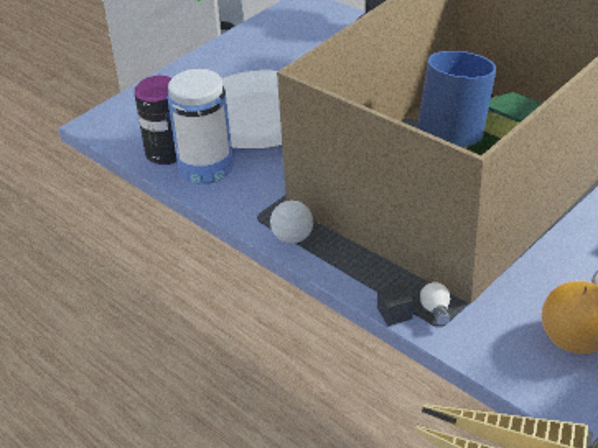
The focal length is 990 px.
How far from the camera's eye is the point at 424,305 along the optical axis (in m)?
1.213

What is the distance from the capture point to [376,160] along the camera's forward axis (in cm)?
120.7

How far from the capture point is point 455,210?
116.0cm

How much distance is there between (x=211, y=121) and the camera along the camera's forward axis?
1.365 m

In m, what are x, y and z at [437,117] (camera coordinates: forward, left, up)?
(1.301, -0.179, 0.138)

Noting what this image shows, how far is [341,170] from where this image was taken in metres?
1.262

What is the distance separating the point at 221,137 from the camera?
1.394 metres

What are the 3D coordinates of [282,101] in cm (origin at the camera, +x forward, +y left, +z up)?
(126.8, 2.1, 15.7)

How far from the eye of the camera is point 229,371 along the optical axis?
87.74 inches

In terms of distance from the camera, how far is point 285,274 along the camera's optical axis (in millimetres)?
1309

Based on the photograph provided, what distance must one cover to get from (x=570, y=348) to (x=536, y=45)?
50.7 centimetres

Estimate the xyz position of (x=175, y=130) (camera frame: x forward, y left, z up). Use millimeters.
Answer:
(1389, 174, 131)

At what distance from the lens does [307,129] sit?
1.265 m
